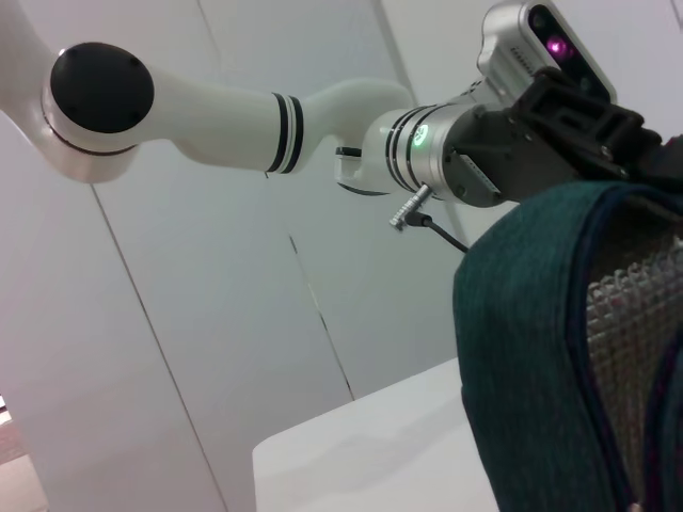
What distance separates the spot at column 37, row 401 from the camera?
Approx. 143.7 centimeters.
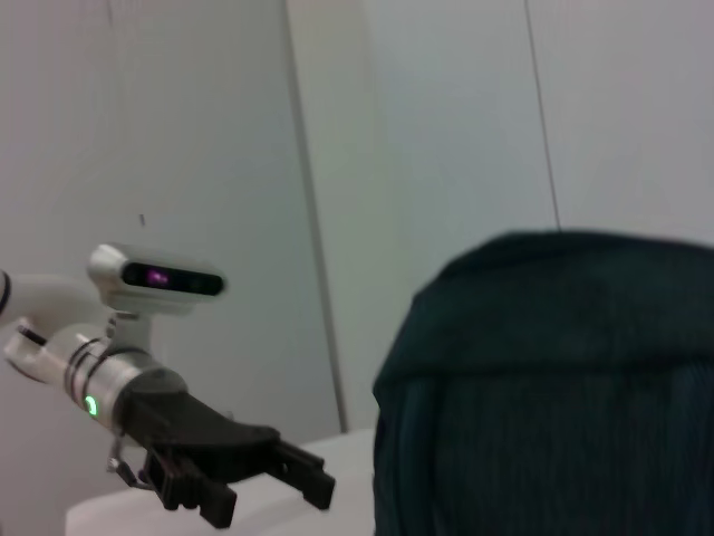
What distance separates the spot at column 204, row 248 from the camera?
Approx. 147.7 centimeters.
